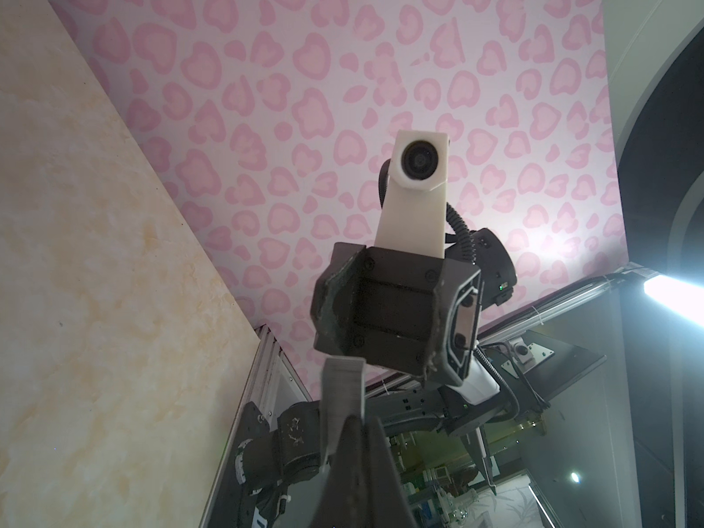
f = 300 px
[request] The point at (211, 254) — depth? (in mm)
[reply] Estimated at 679 mm.
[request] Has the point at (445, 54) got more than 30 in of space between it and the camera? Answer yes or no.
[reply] No.
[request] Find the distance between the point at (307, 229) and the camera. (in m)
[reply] Its depth is about 0.682 m.
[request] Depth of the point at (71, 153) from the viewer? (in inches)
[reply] 15.4 in, roughly.
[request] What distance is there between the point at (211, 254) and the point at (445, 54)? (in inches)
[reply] It's about 25.0 in.
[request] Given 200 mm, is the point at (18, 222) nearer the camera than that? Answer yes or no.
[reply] No.
